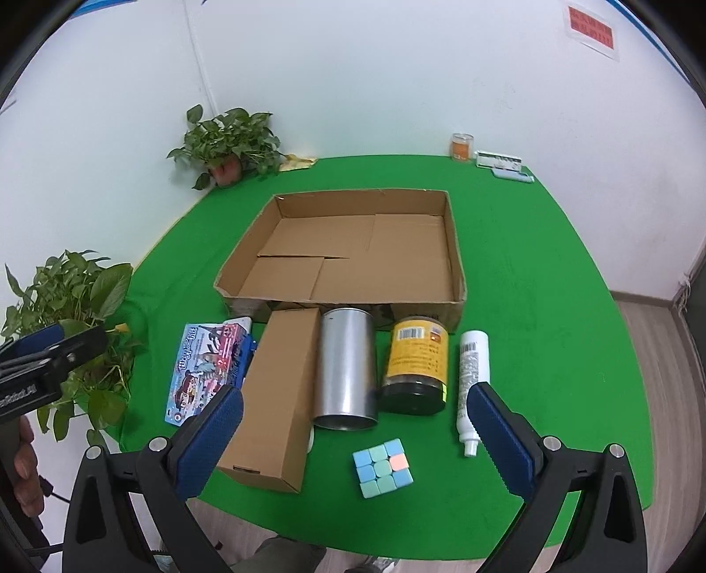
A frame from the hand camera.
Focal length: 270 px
Q1. Any pastel puzzle cube in view? Yes or no?
A1. yes

Q2. How far away does the point at (263, 277) sit from the point where this was shot? Give it in inches.
A2. 21.7 inches

Q3. Do you have the shallow cardboard tray in sight? Yes or no?
A3. yes

Q4. Determine whether the point at (163, 280) or the point at (455, 459) is closer to the camera.
A4. the point at (455, 459)

Q5. Give a pixel on a yellow-labelled jar, and its distance along the optical axis in inches.
A5. (417, 366), 12.3 inches

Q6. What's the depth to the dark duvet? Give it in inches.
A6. The camera can't see the dark duvet from here.

